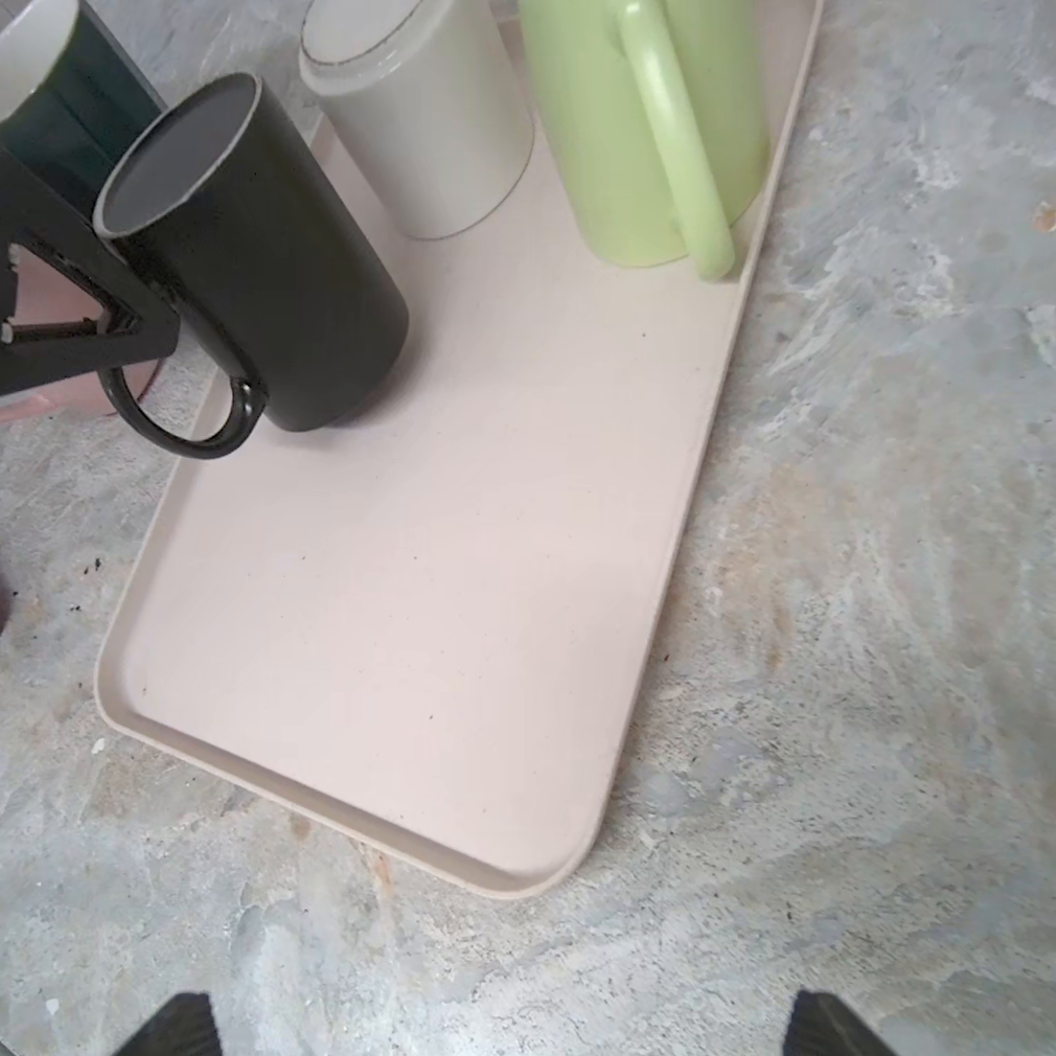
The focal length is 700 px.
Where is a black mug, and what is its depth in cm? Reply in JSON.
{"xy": [222, 210], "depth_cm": 24.2}
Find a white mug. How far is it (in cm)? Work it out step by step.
Pixel: (403, 58)
Opposite edges: (332, 126), (504, 47)
Span in the image = sqrt((504 - 332)^2 + (126 - 47)^2) = 189 px
Real span: about 8.1 cm
Depth = focal length * real span / span in the image = 700 * 8.1 / 189 = 30.0 cm
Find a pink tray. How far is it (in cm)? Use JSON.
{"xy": [389, 612], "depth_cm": 30.1}
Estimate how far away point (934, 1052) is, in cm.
18.8
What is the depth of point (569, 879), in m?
0.240
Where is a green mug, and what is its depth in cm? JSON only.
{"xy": [640, 27], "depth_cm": 21.3}
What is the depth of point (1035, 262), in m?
0.235
